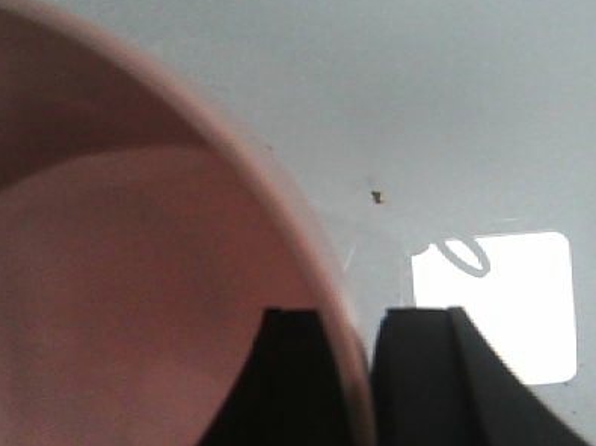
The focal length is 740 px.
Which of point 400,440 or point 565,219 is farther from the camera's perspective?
point 565,219

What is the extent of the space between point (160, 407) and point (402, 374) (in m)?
0.094

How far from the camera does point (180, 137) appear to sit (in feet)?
0.600

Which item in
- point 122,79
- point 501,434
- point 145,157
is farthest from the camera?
point 122,79

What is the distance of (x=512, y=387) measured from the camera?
0.088 meters

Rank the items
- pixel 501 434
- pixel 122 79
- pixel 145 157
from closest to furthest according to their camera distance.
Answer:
pixel 501 434 < pixel 145 157 < pixel 122 79

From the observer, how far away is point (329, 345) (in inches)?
3.96

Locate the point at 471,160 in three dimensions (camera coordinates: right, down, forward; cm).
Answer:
(5.0, -1.8, 21.2)

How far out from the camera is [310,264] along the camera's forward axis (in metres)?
0.207

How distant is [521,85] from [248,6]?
0.081 meters

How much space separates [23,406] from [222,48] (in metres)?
0.105

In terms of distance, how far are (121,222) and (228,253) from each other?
0.026 m

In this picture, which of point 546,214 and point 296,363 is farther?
point 546,214

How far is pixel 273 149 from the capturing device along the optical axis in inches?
8.43

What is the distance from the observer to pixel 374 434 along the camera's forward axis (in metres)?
0.089

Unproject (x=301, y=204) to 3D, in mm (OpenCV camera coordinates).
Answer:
(1, -5, 213)

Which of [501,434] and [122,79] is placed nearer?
[501,434]

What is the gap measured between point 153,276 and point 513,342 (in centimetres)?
11.0

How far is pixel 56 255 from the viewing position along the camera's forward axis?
0.177 meters

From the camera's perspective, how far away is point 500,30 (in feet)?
0.675

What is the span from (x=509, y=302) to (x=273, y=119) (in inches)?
3.46

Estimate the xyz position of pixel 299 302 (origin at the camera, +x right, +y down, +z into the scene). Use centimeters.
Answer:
(0.0, 1.9, 17.8)

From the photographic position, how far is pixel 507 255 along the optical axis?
216mm
